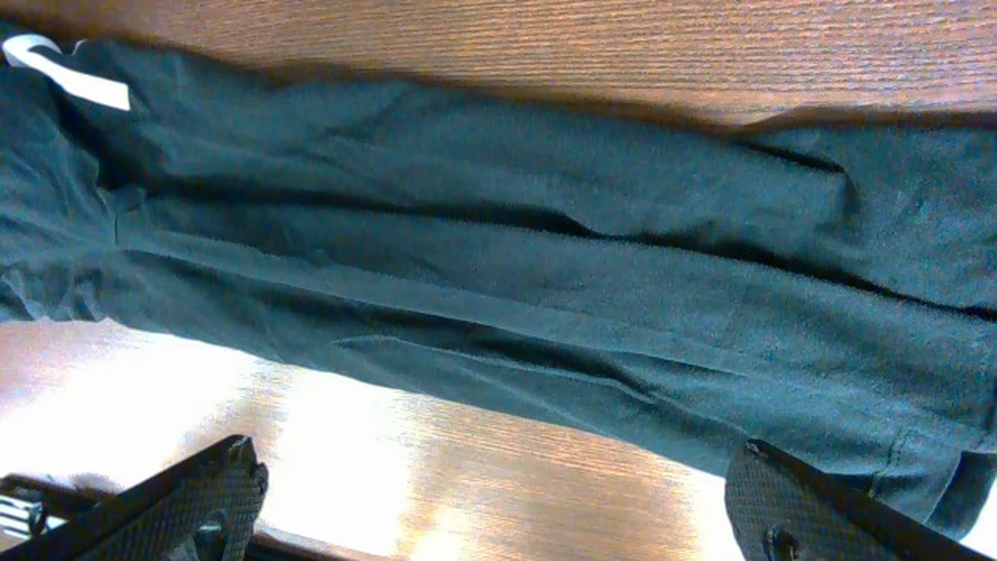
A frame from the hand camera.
Q: If the gripper were to line up with the dark grey-green cloth garment at [683, 293], would it shift left or right?
A: Right.
Q: How far ahead along the tool axis is the dark grey-green cloth garment at [683, 293] from the TCP? Roughly is fine.
A: 5 in.
